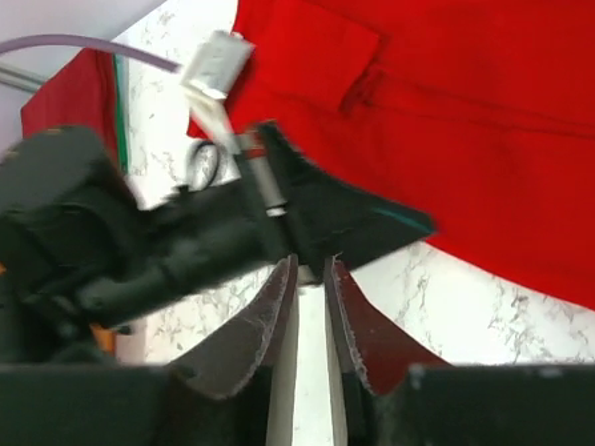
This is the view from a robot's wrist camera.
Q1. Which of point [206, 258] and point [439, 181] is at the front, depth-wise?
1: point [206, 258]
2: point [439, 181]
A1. 1

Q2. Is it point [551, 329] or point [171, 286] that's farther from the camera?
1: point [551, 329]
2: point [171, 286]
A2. 1

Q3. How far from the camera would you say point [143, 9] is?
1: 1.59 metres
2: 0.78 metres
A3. 2

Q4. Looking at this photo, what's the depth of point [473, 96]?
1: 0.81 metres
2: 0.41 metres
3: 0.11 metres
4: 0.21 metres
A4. 2

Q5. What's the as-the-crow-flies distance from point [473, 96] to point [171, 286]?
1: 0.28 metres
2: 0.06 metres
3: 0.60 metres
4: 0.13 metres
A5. 1

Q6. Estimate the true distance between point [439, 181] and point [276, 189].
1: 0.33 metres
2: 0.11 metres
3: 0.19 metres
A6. 3

